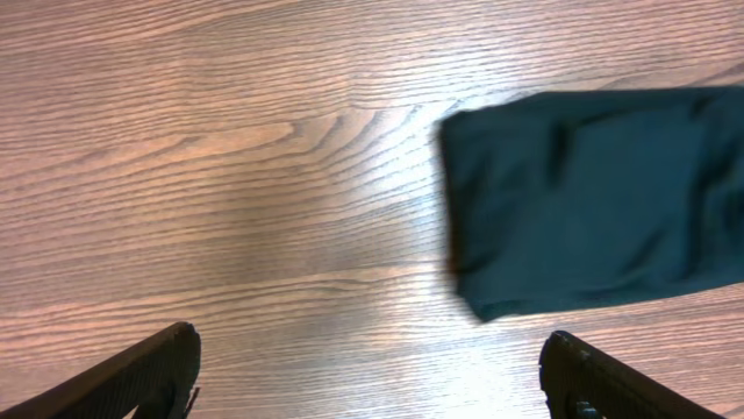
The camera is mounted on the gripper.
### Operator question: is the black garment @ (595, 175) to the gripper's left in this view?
no

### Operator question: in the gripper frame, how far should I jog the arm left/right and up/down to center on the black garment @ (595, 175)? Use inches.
right 6.9 in and down 1.3 in

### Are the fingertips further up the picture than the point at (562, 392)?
yes

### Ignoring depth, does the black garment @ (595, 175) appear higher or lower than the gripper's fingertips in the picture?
higher

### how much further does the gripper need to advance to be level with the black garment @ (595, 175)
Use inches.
8.2 in

